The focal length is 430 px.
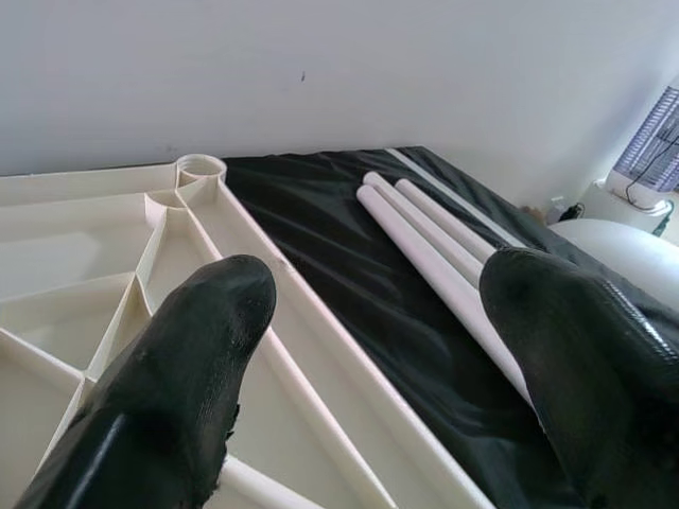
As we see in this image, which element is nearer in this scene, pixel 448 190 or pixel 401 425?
pixel 401 425

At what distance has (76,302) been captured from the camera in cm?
30.0

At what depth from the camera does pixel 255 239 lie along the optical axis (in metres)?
0.411

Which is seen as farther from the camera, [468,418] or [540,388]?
[468,418]

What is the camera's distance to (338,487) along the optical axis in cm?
24.5

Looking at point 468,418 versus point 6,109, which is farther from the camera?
point 6,109

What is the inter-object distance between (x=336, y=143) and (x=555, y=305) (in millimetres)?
678

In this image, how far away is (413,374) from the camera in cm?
35.0

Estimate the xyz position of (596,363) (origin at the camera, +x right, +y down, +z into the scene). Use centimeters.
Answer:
(3.8, 1.6, 6.4)

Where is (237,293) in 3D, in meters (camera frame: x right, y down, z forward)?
(-0.020, 0.007, 0.082)

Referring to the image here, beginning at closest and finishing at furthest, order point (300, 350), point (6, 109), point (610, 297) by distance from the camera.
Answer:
point (610, 297), point (300, 350), point (6, 109)

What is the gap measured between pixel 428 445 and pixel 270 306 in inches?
8.56

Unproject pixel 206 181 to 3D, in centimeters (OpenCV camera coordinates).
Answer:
(-14.8, -7.9, 46.1)

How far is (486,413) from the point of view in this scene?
334mm

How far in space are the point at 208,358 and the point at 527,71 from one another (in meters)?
1.011

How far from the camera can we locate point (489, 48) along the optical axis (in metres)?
0.810

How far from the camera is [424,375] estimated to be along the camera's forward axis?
35.2 cm

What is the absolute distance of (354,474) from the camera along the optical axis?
0.817ft

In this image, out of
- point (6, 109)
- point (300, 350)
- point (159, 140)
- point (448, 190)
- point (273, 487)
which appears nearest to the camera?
point (273, 487)

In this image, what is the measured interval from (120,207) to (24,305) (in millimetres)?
130

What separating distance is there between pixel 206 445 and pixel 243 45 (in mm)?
547

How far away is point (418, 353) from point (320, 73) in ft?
1.424

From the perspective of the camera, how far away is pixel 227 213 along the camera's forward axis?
0.445m
